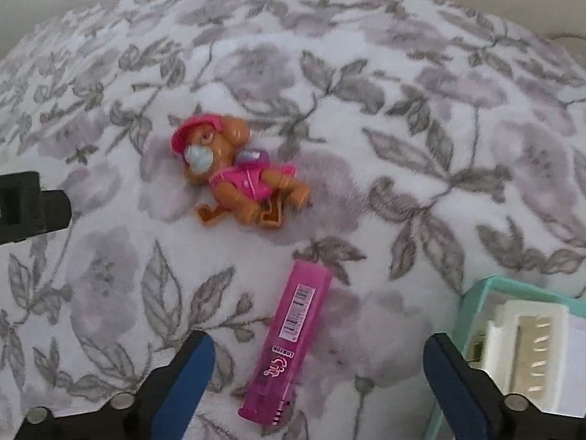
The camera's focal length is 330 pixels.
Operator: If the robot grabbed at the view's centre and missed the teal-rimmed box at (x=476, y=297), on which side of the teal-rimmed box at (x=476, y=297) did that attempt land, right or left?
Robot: Left
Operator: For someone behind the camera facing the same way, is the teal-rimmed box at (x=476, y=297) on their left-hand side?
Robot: No
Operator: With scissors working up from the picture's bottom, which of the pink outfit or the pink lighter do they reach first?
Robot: The pink lighter
